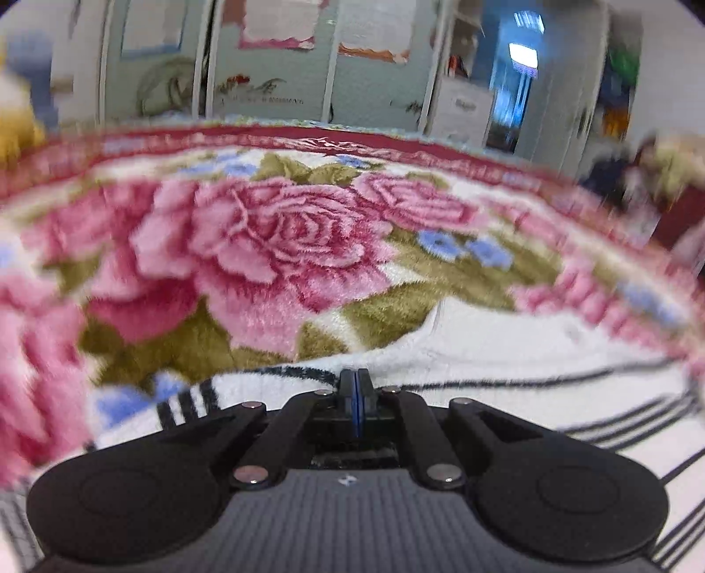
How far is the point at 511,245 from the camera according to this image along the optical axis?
1.087 feet

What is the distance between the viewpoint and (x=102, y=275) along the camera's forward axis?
0.188 meters

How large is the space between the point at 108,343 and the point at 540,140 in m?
3.029

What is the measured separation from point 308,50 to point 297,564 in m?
2.015

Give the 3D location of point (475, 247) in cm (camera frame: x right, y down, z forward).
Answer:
(12.9, -5.2, 30.9)

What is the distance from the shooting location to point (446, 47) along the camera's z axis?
1476 millimetres

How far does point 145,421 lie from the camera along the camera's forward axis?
0.359 ft

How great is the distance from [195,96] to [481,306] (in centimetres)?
200.6

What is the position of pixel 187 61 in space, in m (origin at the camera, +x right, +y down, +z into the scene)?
(-0.919, -1.377, 1.355)

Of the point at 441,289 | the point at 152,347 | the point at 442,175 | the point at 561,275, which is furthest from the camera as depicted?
the point at 442,175

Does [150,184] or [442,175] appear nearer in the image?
[150,184]

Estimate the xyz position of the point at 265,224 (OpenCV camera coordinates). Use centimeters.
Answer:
(-7.1, -6.6, 27.7)

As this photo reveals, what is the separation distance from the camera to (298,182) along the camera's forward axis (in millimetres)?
390

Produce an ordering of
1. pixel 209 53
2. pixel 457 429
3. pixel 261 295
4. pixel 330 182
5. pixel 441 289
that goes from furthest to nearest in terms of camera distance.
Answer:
1. pixel 209 53
2. pixel 330 182
3. pixel 441 289
4. pixel 261 295
5. pixel 457 429

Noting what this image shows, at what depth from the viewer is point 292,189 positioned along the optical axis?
358 millimetres

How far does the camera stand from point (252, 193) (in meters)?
0.334

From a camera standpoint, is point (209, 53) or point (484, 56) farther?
point (484, 56)

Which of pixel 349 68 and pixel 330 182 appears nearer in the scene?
pixel 330 182

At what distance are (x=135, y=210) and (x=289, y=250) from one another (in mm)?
183

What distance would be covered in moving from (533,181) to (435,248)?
0.625 metres

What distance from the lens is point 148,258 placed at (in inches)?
8.39

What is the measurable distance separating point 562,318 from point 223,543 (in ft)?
0.864

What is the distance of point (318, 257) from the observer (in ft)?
0.803
